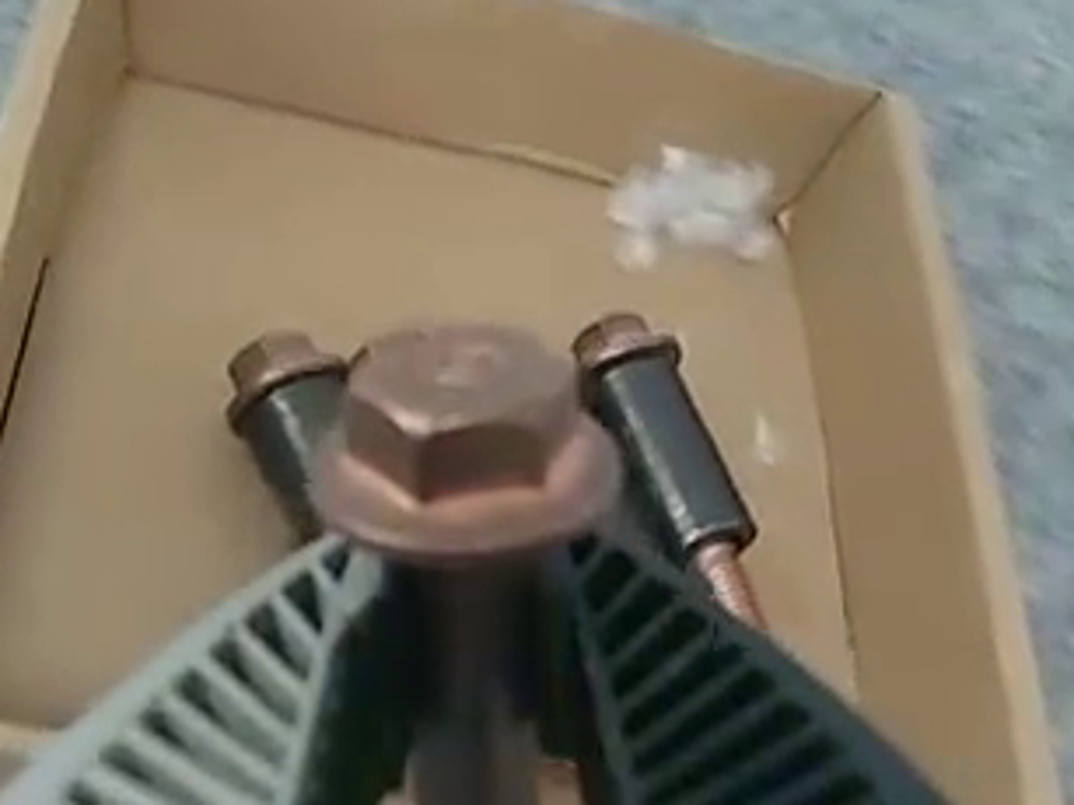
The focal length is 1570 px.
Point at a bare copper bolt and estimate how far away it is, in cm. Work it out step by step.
Location: (627, 362)
Endpoints: (642, 489), (723, 455)
Apparent span = √((723 − 642)² + (489 − 455)²) = 88 px
Actual span ≈ 1.5 cm
Depth = focal length × actual span ÷ apparent span = 1570 × 1.5 ÷ 88 = 26.8 cm
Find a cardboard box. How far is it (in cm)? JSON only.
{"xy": [271, 127], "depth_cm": 29.6}
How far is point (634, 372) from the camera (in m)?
0.268
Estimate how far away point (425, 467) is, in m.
0.104
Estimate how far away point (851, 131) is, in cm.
30.6
